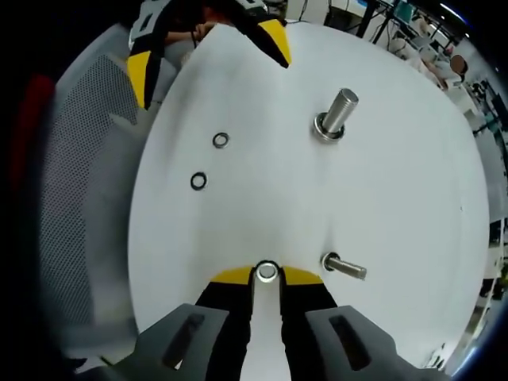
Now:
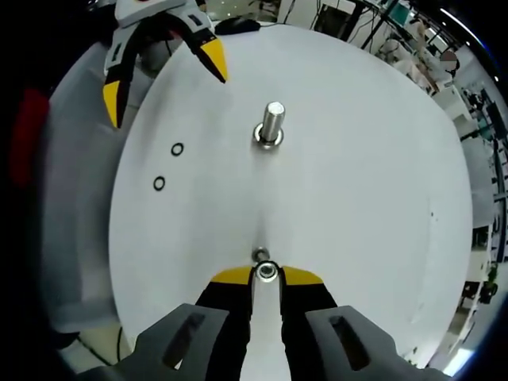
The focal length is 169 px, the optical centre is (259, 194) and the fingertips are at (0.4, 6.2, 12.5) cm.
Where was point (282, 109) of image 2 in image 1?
[356, 97]
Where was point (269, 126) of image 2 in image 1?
[335, 116]
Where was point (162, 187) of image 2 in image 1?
[202, 185]
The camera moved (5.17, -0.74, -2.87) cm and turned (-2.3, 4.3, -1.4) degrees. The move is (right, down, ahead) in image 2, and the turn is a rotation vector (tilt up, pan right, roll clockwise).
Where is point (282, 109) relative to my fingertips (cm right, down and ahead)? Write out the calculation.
In image 1: (356, 97)
Lens distortion: too large to triangulate
Depth by eye ≈ 14.1 cm
Right of the camera ≈ 2.2 cm
Down from the camera ≈ -7.8 cm
Offset = (right, down, depth) - fingertips = (2.2, -7.8, 14.1) - (0.4, 6.2, 12.5) = (1.8, -14.0, 1.6) cm
Would closing now pinch that exact spot? no
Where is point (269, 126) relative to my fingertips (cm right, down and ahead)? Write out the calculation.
In image 1: (335, 116)
Lens distortion: too large to triangulate
Depth by eye ≈ 16.2 cm
Right of the camera ≈ 1.0 cm
Down from the camera ≈ -6.9 cm
Offset = (right, down, depth) - fingertips = (1.0, -6.9, 16.2) - (0.4, 6.2, 12.5) = (0.6, -13.1, 3.7) cm
Would closing now pinch that exact spot? no
